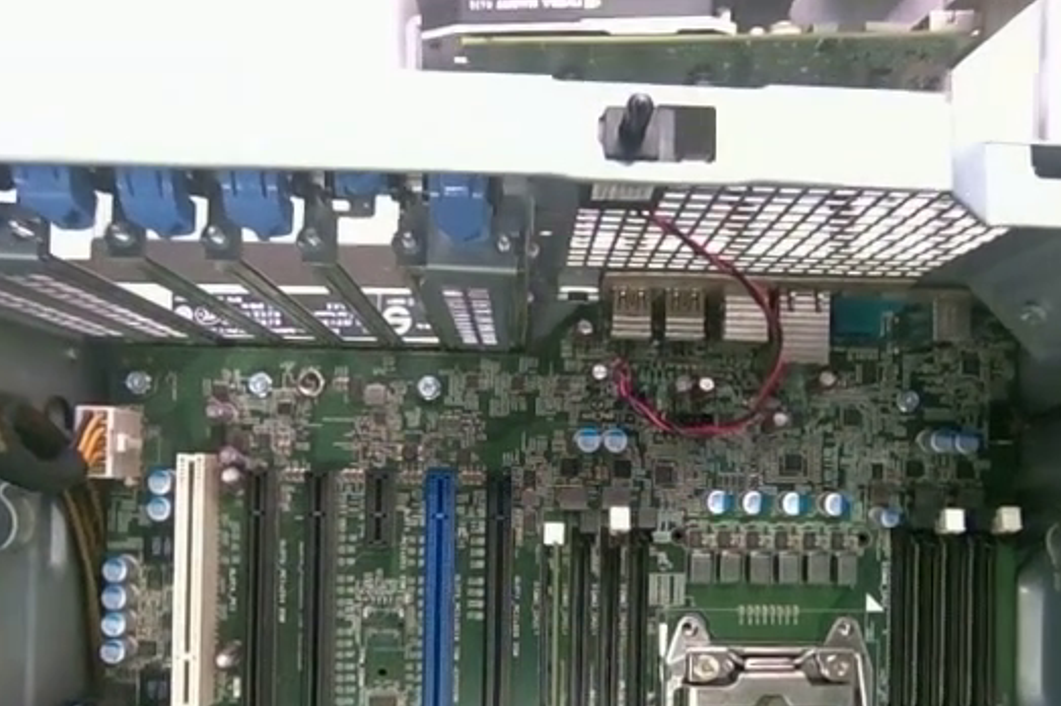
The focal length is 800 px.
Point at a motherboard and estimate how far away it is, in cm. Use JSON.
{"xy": [410, 569], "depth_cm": 28.3}
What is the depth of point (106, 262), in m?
0.180
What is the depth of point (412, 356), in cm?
28.5
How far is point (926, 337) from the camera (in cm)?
27.7
